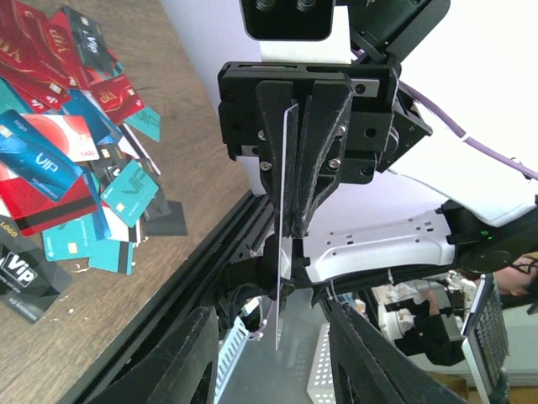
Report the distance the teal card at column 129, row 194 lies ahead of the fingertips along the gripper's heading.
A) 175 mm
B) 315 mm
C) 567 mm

B)

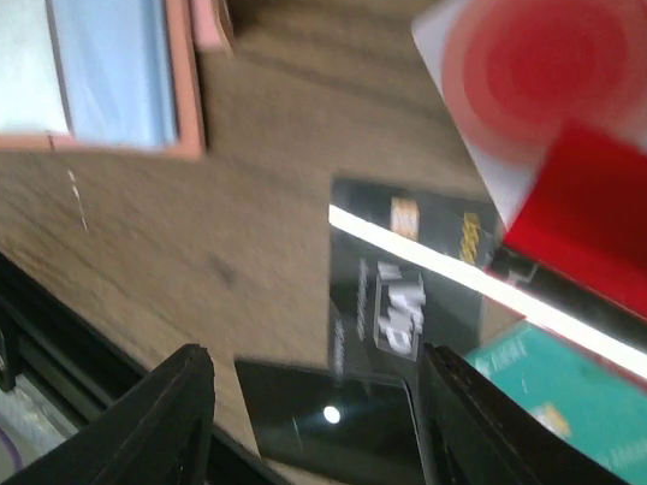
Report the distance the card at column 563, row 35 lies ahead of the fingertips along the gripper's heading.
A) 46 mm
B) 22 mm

A)

